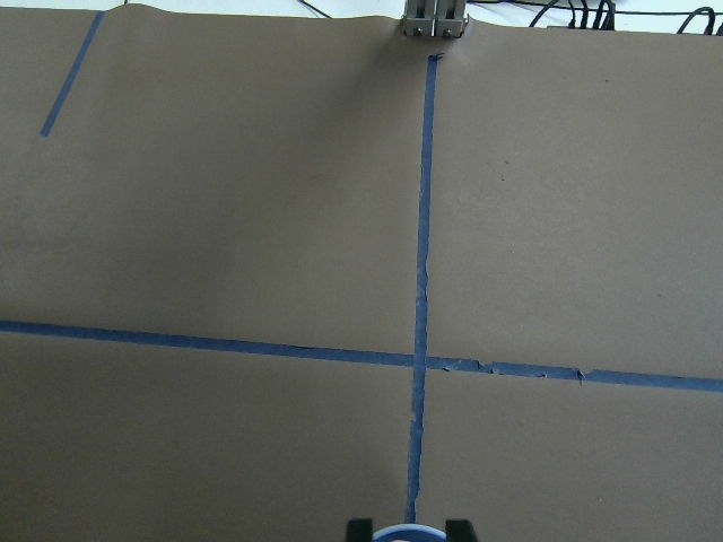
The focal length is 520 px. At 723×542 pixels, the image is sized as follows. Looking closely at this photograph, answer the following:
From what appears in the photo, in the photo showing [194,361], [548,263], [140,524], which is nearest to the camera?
[140,524]

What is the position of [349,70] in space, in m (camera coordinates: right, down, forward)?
(-0.015, -0.218, 0.572)

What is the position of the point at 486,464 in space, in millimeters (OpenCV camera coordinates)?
(92, 145, 388)

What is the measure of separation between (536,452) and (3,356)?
43.6 centimetres

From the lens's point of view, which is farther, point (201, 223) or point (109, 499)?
point (201, 223)

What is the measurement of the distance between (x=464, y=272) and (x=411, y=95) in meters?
0.213

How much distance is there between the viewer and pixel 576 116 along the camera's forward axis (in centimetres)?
53.5

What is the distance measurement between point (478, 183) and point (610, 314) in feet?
0.548

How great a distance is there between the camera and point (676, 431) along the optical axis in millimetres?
396

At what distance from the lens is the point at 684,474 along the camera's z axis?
0.382m

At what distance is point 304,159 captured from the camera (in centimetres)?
51.9

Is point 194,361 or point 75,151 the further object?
point 75,151

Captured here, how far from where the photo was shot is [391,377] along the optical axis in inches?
16.49

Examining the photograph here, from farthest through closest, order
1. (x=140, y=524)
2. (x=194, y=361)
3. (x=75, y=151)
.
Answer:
(x=75, y=151)
(x=194, y=361)
(x=140, y=524)

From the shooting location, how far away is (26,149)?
533 mm

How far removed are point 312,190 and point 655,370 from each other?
1.097 feet

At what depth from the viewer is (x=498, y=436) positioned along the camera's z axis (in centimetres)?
39.7

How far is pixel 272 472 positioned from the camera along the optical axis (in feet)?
1.276

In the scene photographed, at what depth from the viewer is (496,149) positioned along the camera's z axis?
1.702ft

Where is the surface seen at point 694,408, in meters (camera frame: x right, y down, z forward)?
(0.257, 0.108, 0.403)

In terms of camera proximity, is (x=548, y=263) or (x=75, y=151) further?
(x=75, y=151)

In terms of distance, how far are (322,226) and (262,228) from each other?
5.6 cm

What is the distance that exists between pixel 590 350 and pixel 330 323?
0.703 feet
